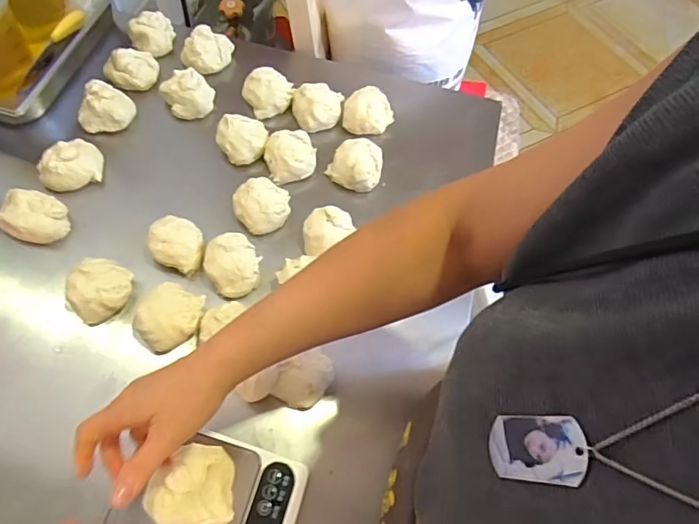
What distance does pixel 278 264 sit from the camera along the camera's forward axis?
2.071 feet

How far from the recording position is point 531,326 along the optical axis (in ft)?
0.820

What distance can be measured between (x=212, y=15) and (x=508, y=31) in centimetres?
138.7

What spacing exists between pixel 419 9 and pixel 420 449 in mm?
656

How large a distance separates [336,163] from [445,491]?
477mm

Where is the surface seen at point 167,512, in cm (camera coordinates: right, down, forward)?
(-15.9, 22.0, 42.5)

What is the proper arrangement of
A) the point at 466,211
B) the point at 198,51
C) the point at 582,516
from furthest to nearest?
the point at 198,51 → the point at 466,211 → the point at 582,516

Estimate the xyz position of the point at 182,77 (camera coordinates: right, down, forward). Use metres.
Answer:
(-0.237, -0.261, 0.687)

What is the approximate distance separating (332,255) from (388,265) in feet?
0.143

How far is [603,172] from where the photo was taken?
0.788 ft

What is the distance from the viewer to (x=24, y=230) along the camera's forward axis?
57.2 centimetres

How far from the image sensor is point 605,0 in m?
2.283

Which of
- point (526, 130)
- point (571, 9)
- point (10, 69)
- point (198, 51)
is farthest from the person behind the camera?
point (571, 9)

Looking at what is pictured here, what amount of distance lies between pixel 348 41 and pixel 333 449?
687 millimetres

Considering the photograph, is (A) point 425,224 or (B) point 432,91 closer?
(A) point 425,224

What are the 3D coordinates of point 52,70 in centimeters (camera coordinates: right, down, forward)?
(-42.1, -27.2, 67.5)

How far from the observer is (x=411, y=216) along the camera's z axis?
38.0 centimetres

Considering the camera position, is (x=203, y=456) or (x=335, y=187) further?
(x=335, y=187)

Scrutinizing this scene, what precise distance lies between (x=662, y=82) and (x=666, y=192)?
2.54 inches

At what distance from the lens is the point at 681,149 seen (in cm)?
21.1

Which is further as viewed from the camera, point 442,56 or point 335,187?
point 442,56

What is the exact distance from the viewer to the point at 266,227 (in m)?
0.626

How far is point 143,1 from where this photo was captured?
1082 millimetres
